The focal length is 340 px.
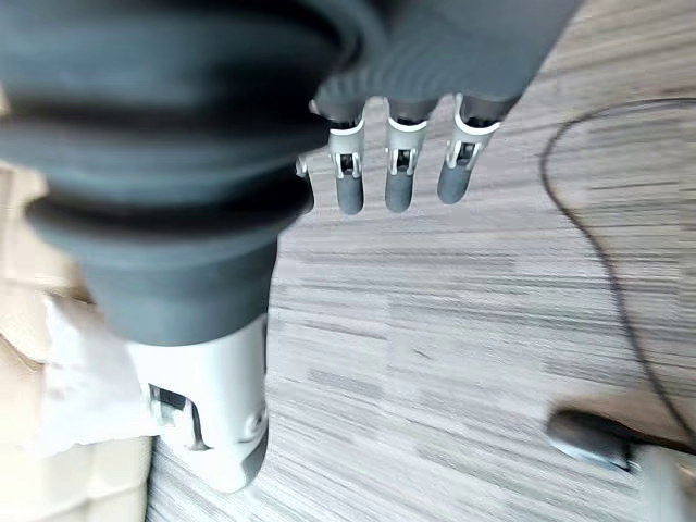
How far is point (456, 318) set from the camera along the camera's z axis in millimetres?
659

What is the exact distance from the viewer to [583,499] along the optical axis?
52.5 centimetres

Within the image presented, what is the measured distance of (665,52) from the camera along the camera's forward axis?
0.513m

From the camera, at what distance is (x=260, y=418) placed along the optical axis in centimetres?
10.6

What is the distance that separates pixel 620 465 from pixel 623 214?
14.48 inches

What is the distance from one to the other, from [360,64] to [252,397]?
0.258ft

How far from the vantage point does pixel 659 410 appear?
19.10 inches

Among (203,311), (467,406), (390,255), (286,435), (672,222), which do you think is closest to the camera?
(203,311)

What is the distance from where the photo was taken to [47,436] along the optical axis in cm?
86.0

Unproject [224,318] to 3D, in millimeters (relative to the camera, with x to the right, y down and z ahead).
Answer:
(-21, 7, 68)

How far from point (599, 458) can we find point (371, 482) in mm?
414

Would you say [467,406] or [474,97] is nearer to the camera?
[474,97]

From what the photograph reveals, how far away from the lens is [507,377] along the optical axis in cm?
60.1

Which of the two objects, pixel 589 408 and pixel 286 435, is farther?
pixel 286 435

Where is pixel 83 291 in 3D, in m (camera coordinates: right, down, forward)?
(-0.709, 0.033, 0.986)

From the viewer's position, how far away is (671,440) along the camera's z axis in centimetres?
47.3

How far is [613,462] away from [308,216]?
753 mm

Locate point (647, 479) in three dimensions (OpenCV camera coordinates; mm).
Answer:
(433, 272, 467)

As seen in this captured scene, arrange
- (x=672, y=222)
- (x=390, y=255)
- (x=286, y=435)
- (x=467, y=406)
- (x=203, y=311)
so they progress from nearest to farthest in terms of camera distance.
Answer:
1. (x=203, y=311)
2. (x=672, y=222)
3. (x=467, y=406)
4. (x=390, y=255)
5. (x=286, y=435)

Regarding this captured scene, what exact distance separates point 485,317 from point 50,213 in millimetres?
667

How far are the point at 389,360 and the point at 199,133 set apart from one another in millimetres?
726

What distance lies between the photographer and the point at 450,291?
2.199 ft

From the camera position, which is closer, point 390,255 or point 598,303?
point 598,303
